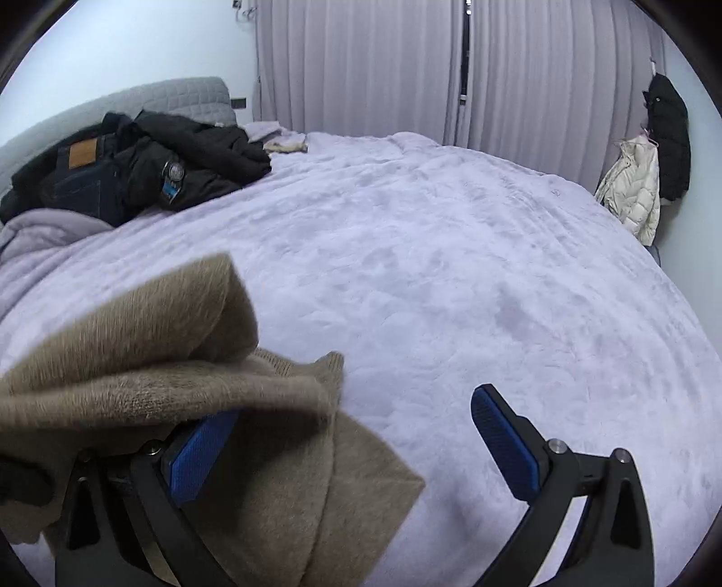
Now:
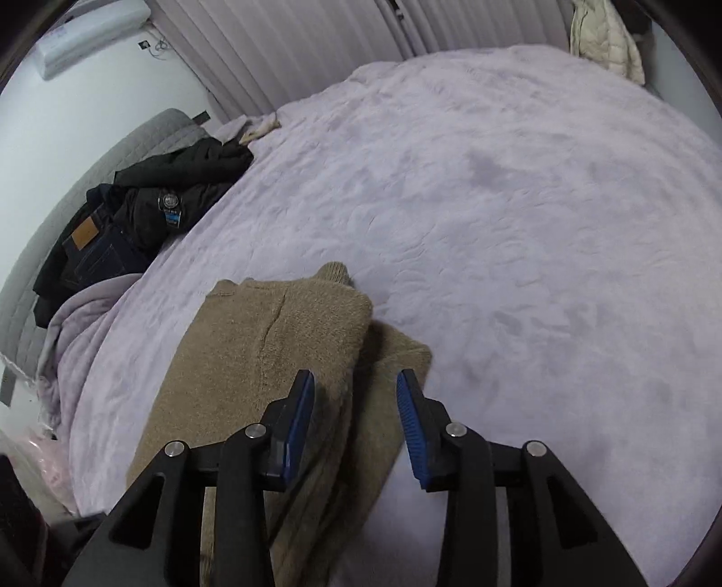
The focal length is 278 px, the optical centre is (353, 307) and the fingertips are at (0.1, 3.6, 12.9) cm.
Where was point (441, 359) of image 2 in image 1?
[434, 493]
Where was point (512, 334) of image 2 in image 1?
[500, 484]
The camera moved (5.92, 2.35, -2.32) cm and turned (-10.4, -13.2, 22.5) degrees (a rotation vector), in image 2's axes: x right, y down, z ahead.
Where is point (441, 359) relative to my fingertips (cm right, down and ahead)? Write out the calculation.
Same point in image 1: (434, 493)
Lens distortion: too large to triangulate
Depth by eye ≈ 14.9 cm
Right of the camera ≈ 5.0 cm
Down from the camera ≈ 2.9 cm
From the fingertips = (right, down, depth) − fingertips = (5.0, 2.9, 14.9) − (0.1, 3.6, 12.9) = (4.9, -0.7, 2.0) cm
If I closed now, would that point be between the fingertips? no
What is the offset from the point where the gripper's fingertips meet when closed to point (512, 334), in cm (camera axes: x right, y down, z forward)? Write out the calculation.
Same point in image 1: (500, 484)
Lens distortion: too large to triangulate
Depth by eye ≈ 13.6 cm
Right of the camera ≈ 8.8 cm
Down from the camera ≈ 1.5 cm
From the fingertips = (right, down, depth) − fingertips = (8.8, 1.5, 13.6) − (0.1, 3.6, 12.9) = (8.7, -2.1, 0.7) cm
If I closed now, would that point be between the fingertips? no
